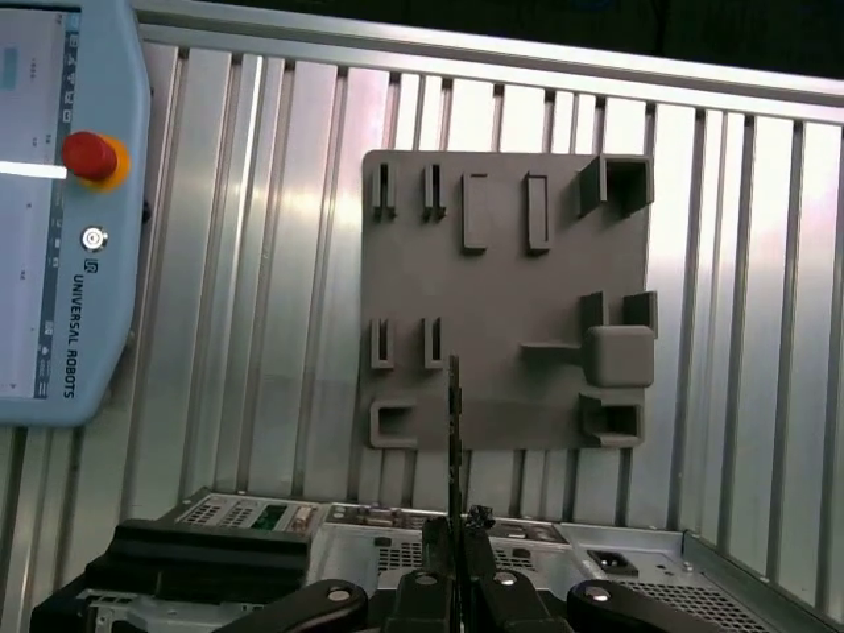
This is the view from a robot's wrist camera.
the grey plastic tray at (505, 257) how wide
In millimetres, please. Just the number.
201

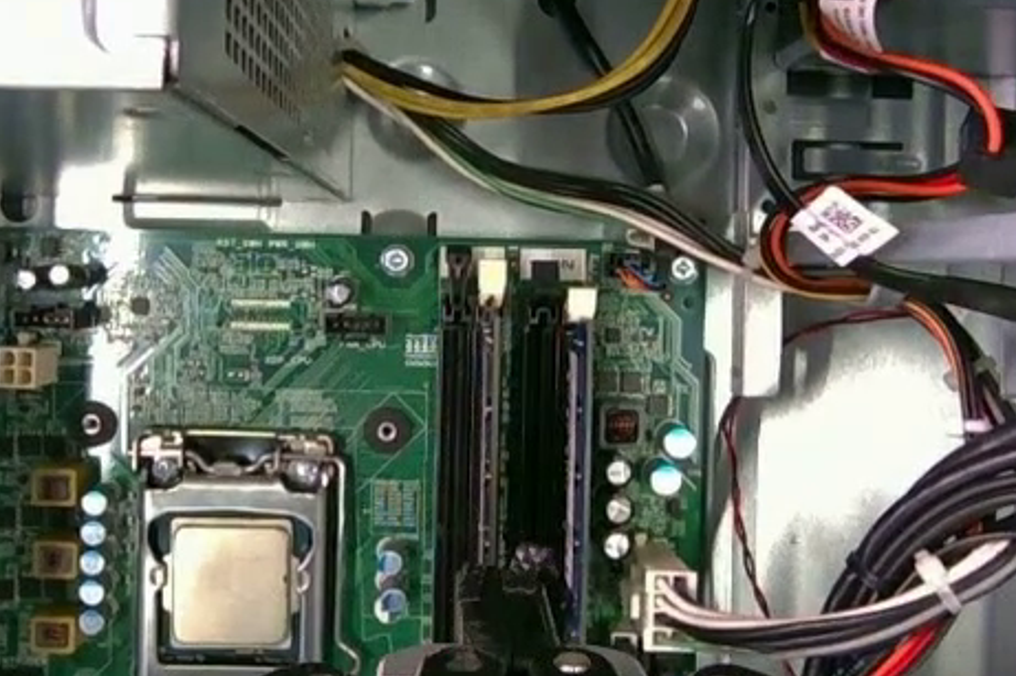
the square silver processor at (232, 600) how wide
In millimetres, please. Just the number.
31

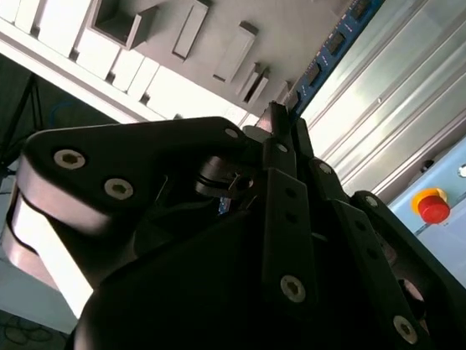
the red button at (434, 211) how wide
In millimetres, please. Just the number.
27

